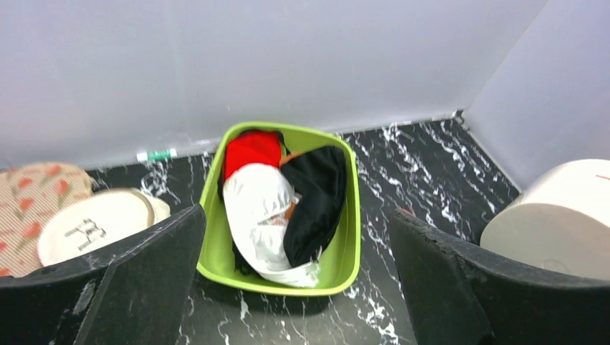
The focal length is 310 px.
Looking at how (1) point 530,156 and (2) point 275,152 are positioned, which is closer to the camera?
(2) point 275,152

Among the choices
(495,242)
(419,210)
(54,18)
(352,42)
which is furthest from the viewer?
(419,210)

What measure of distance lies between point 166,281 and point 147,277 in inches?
0.55

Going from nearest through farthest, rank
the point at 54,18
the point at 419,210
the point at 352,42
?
the point at 54,18 → the point at 352,42 → the point at 419,210

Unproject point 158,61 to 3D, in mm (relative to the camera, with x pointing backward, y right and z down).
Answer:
(-540, -246, -200)

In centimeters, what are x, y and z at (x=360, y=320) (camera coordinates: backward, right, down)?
(-52.4, 10.3, 24.7)

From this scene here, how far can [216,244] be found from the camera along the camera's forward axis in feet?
1.84

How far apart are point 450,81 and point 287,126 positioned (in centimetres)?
47.9

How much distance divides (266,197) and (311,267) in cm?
14.7

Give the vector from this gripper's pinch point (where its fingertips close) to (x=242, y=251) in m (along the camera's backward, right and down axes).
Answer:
(-0.330, -0.086, 0.099)

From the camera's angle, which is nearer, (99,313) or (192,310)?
(99,313)

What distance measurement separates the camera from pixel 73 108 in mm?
554

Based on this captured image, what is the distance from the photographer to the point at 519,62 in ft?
2.55

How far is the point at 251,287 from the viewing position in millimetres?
455

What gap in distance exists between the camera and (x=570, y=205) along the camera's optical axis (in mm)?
438

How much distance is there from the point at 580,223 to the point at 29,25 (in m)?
0.83

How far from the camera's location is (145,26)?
19.30 inches

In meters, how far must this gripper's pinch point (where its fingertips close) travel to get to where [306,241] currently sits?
0.37

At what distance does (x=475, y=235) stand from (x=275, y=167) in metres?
0.46

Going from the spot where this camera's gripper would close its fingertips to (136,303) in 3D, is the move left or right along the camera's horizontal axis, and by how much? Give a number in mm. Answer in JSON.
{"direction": "left", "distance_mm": 45}

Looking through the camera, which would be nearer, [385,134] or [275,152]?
[275,152]

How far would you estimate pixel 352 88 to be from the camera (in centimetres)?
73.7

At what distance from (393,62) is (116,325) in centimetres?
75.0

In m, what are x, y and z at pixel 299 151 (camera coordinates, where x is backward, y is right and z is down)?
(-0.702, 0.001, -0.055)

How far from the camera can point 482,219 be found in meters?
0.70

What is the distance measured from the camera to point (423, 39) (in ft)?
2.26

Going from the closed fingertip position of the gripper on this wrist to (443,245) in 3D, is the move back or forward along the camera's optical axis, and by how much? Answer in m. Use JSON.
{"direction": "back", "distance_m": 0.054}
